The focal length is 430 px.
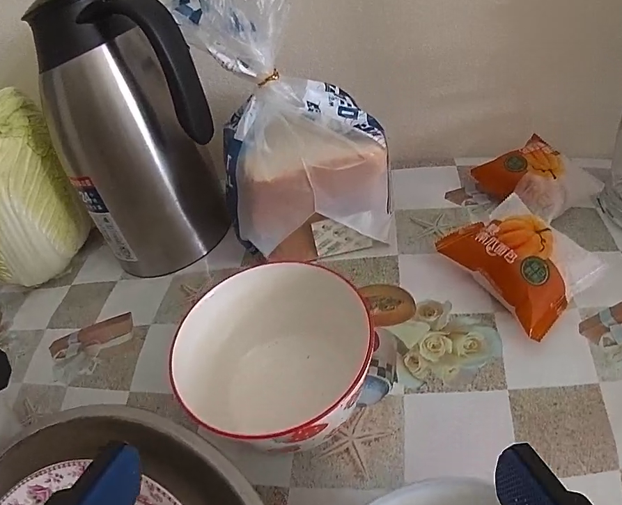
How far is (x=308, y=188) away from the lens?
0.938 feet

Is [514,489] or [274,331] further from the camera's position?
[274,331]

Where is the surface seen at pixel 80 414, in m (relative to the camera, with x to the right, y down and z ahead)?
(-0.136, 0.090, 0.211)

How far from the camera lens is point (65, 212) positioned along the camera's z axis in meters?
0.38

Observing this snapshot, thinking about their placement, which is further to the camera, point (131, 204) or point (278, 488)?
point (131, 204)

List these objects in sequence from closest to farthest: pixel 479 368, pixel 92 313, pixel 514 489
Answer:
1. pixel 514 489
2. pixel 479 368
3. pixel 92 313

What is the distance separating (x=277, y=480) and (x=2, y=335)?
35.3 centimetres

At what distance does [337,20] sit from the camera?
1.171ft

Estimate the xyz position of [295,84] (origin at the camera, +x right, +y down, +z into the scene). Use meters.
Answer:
(-0.011, -0.121, 0.291)

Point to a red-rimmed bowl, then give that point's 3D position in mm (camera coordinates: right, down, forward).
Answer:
(272, 357), at (-26, 72, 287)

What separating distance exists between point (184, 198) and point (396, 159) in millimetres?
221

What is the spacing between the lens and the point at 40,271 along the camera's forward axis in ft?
1.25

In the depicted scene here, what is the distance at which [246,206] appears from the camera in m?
0.30

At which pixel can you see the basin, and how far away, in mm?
[181, 439], 192 mm

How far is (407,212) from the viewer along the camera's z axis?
37.7 cm

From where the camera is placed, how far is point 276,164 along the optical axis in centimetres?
28.3

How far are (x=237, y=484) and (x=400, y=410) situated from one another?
0.11 m

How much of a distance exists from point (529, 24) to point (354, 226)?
0.885ft

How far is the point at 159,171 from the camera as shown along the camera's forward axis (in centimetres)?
33.0
